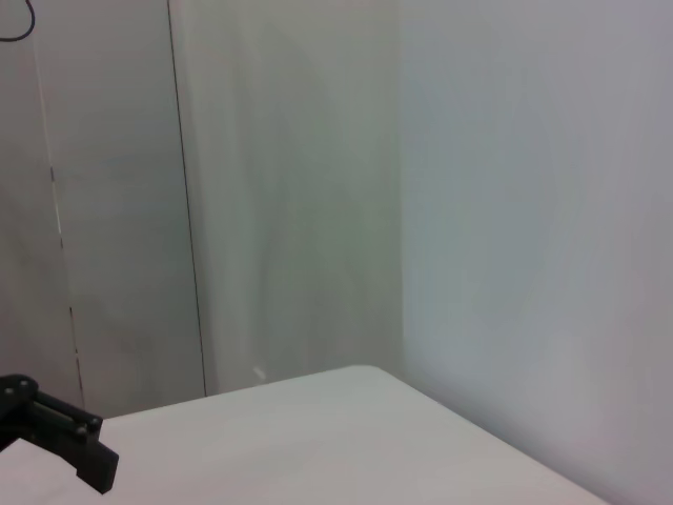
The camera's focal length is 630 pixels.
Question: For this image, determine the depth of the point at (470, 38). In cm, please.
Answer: It's about 57.7 cm away.

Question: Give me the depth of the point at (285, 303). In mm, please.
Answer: 1066 mm, roughly.

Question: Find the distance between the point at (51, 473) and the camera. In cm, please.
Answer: Roughly 58.1 cm.

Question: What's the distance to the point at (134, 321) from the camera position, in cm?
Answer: Its depth is about 148.7 cm.

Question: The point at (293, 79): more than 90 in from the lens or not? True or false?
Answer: false

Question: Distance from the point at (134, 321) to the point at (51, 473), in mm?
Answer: Approximately 934 mm.

